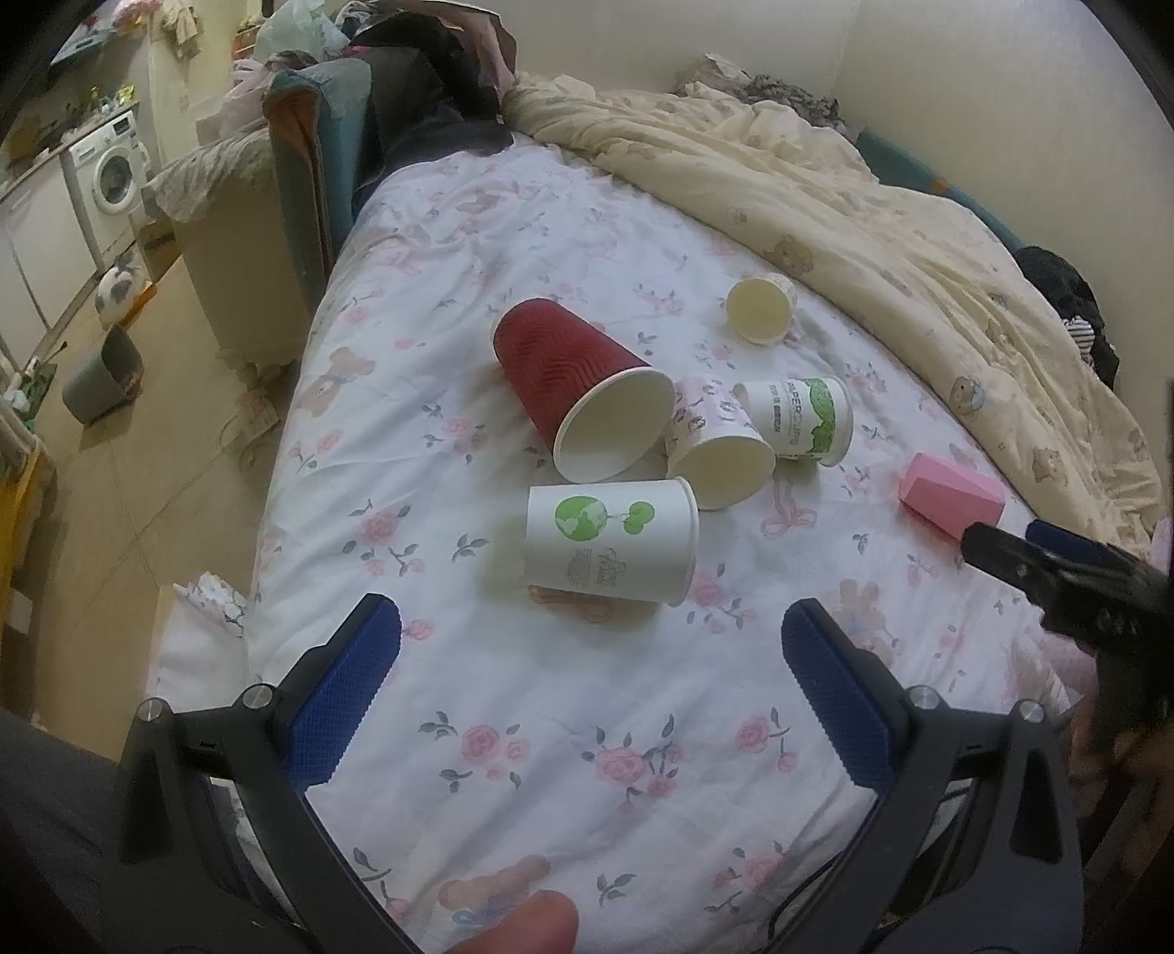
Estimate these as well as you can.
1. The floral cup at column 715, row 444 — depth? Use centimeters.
approximately 25.7 centimeters
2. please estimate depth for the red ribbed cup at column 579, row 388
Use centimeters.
approximately 24.1 centimeters
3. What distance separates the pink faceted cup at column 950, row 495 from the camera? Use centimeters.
approximately 30.0 centimeters
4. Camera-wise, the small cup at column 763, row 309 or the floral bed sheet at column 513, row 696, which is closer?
the floral bed sheet
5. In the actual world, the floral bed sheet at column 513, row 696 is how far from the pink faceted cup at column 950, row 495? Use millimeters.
approximately 375 millimeters
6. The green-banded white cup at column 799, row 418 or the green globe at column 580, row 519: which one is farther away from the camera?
the green-banded white cup
